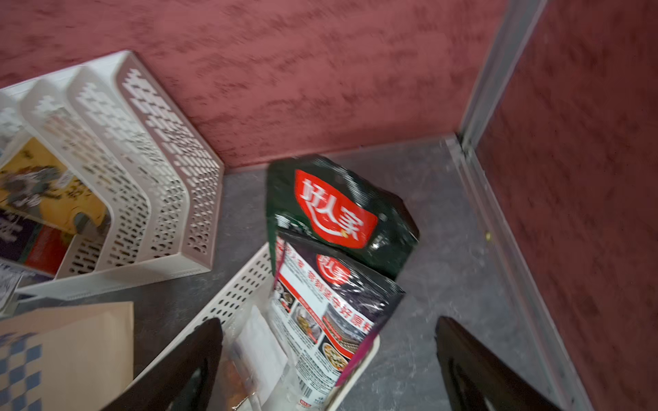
At what distance from the camera does the spot at [436, 40] appear?
=> 373mm.
Quick check: how far is the spot at [85, 201] from the spot at [436, 40]?
=> 684mm.
As seen in the photo, which lies farther from the camera: the spot at [324, 275] or the spot at [103, 128]?
=> The spot at [103, 128].
What's the distance to the spot at [97, 282] from the camera position?
=> 423mm.
